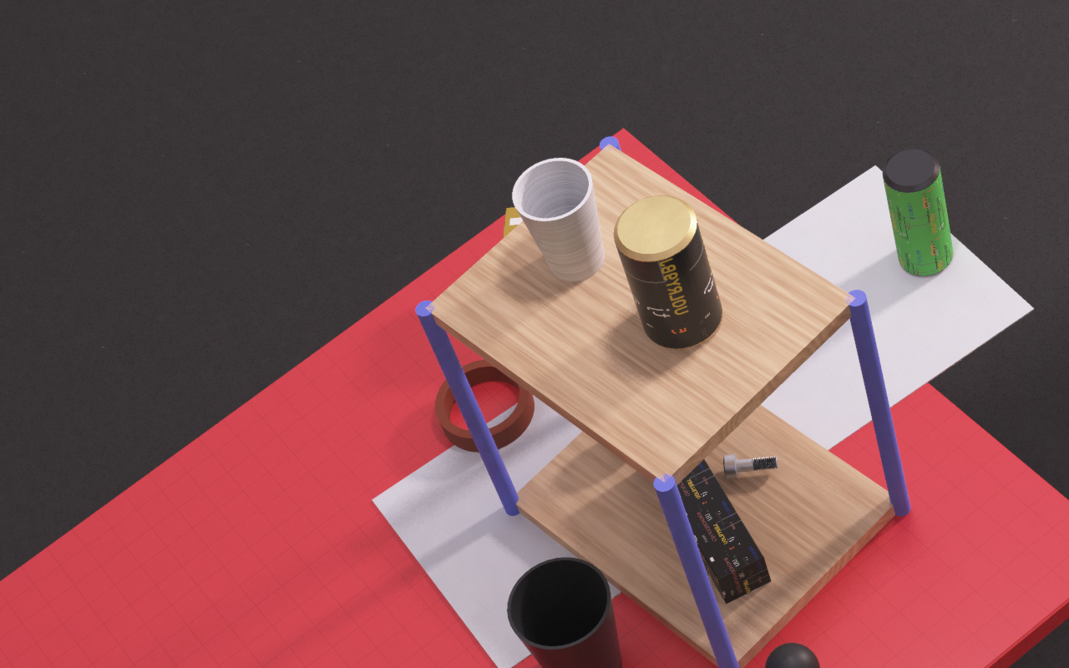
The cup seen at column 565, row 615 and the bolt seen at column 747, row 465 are twenty-two centimetres apart.
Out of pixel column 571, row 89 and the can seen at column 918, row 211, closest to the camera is the can seen at column 918, row 211.
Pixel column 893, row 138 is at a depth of three hundred twenty-six centimetres.
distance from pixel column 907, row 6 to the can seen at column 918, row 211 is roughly one hundred twenty-two centimetres
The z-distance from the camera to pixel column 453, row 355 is two hundred eight centimetres.
